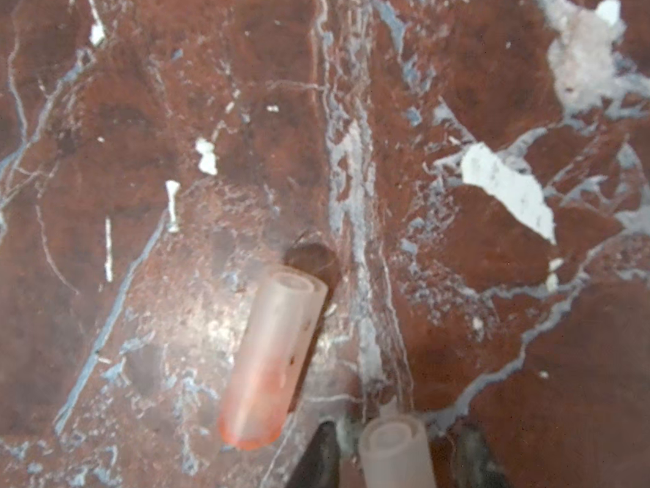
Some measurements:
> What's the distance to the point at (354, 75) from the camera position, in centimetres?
9.5 cm
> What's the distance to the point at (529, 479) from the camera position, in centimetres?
9.7 cm
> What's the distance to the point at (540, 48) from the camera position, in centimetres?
8.3 cm
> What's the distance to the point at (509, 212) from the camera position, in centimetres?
9.0 cm
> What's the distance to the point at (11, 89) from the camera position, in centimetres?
12.0 cm
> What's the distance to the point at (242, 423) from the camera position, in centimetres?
9.9 cm
